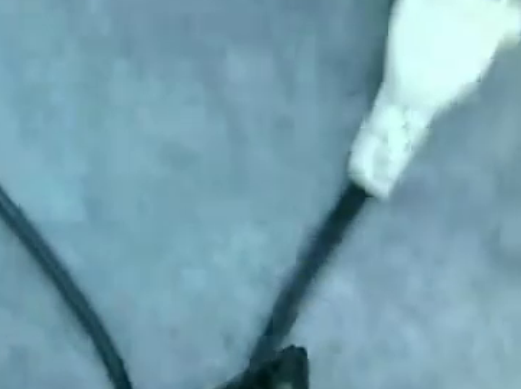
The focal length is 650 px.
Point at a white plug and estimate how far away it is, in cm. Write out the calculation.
Location: (452, 19)
Edges: (388, 35), (492, 62)
Apparent size = √((492 − 388)² + (62 − 35)²) = 107 px
True size ≈ 1.9 cm
Depth = focal length × true size ÷ apparent size = 650 × 1.9 ÷ 107 = 11.5 cm
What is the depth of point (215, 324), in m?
0.132
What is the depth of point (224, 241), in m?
0.128
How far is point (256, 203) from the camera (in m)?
0.127
